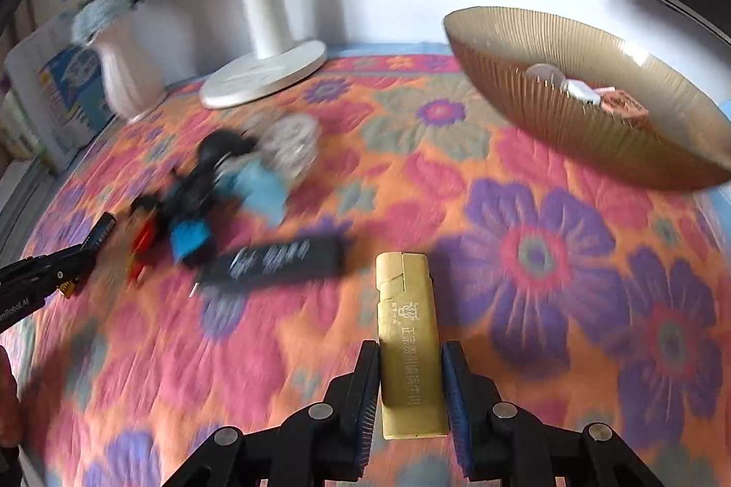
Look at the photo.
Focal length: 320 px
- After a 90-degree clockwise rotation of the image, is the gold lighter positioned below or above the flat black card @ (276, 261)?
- Below
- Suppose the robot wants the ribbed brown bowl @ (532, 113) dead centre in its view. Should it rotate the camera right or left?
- Right
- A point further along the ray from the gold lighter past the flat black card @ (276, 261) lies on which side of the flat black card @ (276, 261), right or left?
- Left
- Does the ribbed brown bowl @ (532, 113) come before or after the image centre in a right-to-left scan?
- Before
